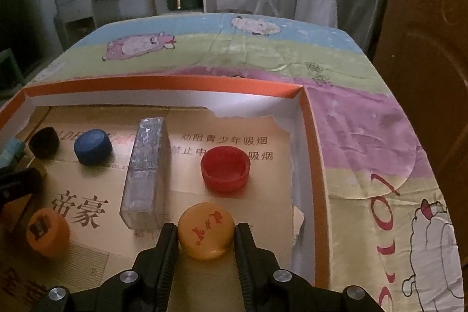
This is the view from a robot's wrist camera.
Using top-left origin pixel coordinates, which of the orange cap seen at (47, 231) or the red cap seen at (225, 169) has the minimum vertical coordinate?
The red cap

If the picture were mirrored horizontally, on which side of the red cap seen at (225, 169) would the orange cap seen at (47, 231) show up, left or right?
Right

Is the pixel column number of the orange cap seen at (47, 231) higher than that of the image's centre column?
No

